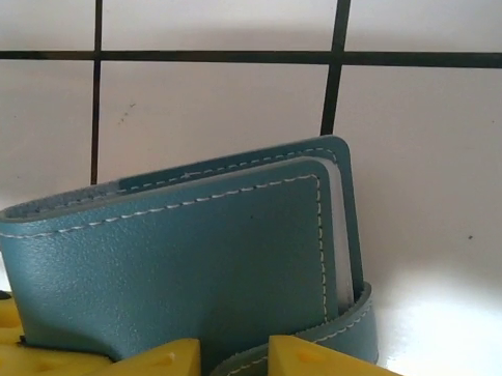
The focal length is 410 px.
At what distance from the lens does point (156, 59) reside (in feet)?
0.509

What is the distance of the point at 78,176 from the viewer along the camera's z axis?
0.590 feet

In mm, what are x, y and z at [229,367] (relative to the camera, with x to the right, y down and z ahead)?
(-5, 39, 86)

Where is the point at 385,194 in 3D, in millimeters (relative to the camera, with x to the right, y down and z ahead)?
(40, 2, 124)

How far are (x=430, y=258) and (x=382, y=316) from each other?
2.4cm

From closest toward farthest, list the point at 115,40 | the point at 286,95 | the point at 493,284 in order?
the point at 493,284 < the point at 286,95 < the point at 115,40

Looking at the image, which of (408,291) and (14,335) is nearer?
(14,335)

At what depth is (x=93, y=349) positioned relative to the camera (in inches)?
3.31

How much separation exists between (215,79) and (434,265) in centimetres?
9.2

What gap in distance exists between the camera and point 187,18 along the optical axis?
0.148 metres

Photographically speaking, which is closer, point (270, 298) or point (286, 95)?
point (270, 298)

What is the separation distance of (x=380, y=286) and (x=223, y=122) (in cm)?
7.5

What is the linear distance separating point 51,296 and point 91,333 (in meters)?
0.012

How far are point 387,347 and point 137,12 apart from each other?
14.8 centimetres

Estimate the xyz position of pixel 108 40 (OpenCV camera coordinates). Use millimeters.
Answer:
(-58, -59, 164)

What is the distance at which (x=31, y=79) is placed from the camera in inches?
7.34

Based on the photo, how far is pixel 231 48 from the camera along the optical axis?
141mm

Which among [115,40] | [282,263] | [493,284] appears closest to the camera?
[282,263]

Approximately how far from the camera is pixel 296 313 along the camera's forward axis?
9.2 centimetres

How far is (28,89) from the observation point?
18.8 cm

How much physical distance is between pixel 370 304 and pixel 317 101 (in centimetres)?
6.2

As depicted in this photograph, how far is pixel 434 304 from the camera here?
121 millimetres

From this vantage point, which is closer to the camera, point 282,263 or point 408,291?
point 282,263
